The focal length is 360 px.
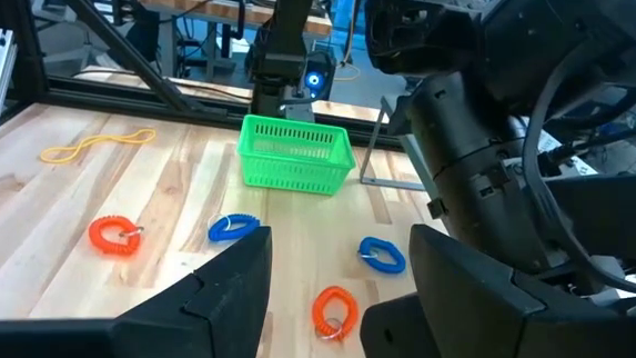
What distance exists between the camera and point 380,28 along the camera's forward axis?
21.1 centimetres

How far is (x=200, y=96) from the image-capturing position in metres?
0.635

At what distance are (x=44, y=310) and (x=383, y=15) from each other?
1.128 ft

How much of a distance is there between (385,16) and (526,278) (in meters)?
0.174

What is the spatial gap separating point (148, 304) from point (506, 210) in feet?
0.518

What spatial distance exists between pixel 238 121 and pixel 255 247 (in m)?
0.537

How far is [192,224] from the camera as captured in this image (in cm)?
40.7

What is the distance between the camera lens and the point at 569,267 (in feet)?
0.501

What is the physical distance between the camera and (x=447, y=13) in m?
0.177

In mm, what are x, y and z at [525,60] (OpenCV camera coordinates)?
(86, -49, 150)

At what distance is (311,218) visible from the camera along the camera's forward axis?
45.3cm

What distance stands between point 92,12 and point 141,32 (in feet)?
3.849

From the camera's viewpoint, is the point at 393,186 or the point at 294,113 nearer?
the point at 393,186

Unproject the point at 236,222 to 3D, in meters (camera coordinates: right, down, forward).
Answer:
(-0.093, 0.051, 0.415)

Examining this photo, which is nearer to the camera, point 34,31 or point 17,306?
point 17,306

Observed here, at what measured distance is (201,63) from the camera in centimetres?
236.8

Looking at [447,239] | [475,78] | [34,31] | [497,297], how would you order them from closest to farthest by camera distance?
1. [497,297]
2. [447,239]
3. [475,78]
4. [34,31]

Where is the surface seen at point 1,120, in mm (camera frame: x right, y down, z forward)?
(-443, -81, 497)

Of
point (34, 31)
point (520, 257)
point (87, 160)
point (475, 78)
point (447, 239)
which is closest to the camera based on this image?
point (447, 239)

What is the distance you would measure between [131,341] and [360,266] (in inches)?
14.92

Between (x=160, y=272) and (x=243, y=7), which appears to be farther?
(x=243, y=7)

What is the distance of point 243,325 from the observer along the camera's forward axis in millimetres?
75

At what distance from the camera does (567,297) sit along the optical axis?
0.064 meters
